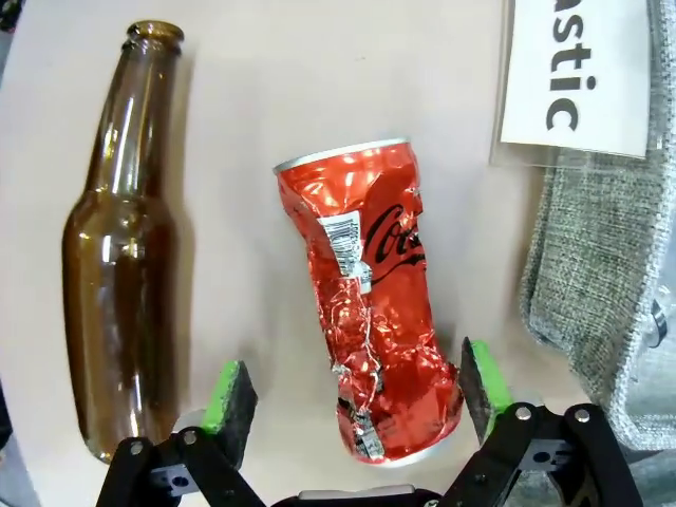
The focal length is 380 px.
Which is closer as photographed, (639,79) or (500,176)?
(639,79)

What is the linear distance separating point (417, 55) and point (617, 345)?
0.460 ft

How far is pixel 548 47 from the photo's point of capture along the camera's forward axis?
0.399ft

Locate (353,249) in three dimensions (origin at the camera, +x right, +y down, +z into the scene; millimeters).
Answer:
(5, -3, 122)

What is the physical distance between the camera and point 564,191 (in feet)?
0.453

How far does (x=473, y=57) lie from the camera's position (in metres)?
0.151

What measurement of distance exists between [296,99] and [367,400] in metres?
0.127

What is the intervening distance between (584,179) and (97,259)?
189 mm

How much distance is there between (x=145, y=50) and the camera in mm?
123

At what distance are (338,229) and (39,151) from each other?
7.09 inches

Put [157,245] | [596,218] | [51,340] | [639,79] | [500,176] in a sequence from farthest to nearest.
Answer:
[51,340] > [500,176] > [157,245] > [596,218] > [639,79]

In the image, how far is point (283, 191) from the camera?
126mm

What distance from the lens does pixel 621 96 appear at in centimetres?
9.1

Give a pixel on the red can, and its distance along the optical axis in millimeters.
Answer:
(364, 285), 129 millimeters

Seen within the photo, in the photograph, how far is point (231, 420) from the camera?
114 millimetres

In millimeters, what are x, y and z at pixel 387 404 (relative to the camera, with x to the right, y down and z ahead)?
(18, 54, 135)

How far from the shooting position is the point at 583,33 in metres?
0.103

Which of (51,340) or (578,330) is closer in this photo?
(578,330)
